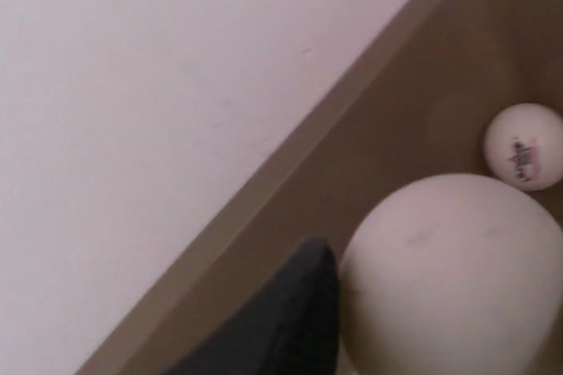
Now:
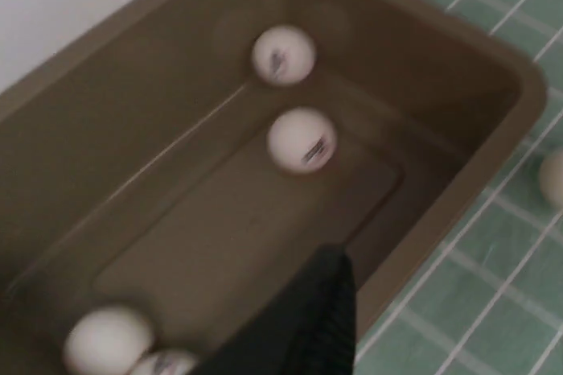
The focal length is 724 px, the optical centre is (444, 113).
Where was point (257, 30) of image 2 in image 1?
[485, 118]
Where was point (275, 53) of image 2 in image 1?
[517, 142]
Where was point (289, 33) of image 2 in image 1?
[529, 113]
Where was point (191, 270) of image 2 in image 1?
out of view
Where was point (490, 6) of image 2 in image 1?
out of view
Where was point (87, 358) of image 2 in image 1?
out of view
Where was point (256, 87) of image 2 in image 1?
hidden
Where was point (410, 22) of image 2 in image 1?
out of view
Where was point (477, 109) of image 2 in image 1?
out of view
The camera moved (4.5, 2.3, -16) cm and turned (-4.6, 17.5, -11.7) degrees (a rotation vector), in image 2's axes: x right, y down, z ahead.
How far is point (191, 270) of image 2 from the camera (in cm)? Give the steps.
In image 1: out of view, so can't triangulate
Estimated depth ≈ 42.1 cm
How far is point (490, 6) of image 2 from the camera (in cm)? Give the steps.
In image 1: out of view, so can't triangulate
Estimated depth ≈ 57.4 cm
